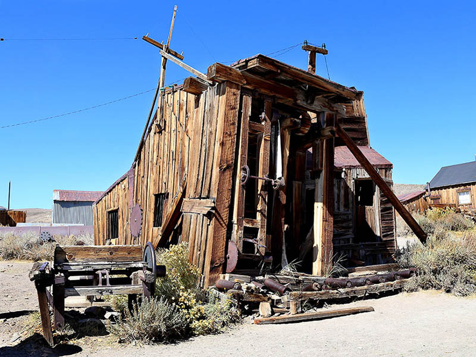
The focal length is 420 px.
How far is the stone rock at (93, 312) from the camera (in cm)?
677.0
